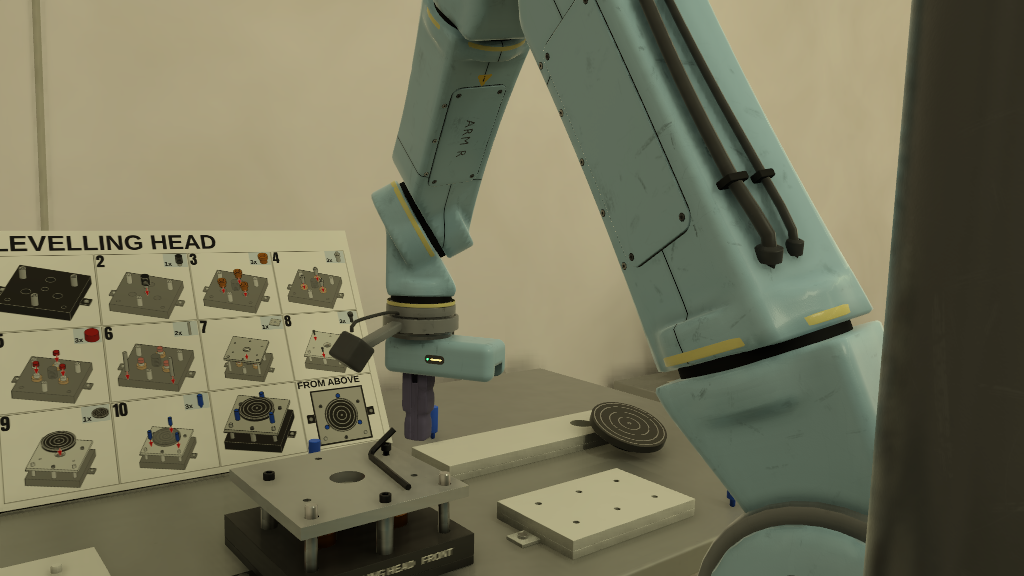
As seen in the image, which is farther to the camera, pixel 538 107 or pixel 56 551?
pixel 538 107

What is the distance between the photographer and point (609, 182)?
1.323 feet

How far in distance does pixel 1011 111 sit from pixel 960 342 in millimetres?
36

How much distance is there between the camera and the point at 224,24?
106.5 centimetres

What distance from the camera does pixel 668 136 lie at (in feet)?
1.180

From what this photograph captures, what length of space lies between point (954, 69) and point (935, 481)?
0.067 m

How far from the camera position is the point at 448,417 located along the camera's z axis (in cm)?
112.1

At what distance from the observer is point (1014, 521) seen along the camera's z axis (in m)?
0.119

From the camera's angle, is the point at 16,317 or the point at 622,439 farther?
the point at 622,439

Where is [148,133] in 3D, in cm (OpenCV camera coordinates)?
(-47.6, -20.2, 101.9)

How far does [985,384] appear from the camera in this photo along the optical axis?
0.397 feet

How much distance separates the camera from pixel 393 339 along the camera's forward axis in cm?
70.7

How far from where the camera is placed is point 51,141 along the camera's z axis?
0.952 metres

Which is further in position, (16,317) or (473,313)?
(473,313)

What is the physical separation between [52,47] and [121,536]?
60.2 centimetres

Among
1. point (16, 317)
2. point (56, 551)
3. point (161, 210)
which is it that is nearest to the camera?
point (56, 551)

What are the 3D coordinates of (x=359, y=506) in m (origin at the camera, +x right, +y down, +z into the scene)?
(-0.121, 0.173, 0.615)

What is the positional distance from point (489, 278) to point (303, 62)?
0.485m

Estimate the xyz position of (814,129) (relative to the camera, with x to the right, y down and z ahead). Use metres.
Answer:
(0.781, -0.409, 2.010)

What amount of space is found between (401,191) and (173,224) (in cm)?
52.0

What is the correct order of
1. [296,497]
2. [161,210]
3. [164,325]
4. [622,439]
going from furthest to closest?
1. [161,210]
2. [622,439]
3. [164,325]
4. [296,497]

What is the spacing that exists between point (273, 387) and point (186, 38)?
486mm

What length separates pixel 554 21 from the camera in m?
0.418
